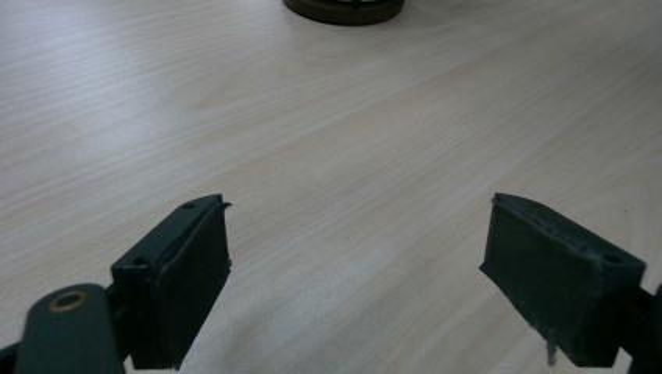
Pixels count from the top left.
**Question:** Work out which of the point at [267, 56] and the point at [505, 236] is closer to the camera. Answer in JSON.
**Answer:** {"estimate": "point at [505, 236]"}

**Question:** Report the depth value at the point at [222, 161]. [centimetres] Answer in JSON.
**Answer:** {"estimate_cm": 16.3}

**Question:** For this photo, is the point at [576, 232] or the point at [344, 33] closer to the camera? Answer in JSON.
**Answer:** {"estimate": "point at [576, 232]"}

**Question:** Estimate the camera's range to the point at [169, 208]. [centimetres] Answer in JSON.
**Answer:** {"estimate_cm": 14.4}

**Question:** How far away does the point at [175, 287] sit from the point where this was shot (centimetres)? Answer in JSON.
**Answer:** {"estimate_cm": 6.6}

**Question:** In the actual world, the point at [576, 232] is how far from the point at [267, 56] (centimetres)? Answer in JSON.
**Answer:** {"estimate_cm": 20.5}

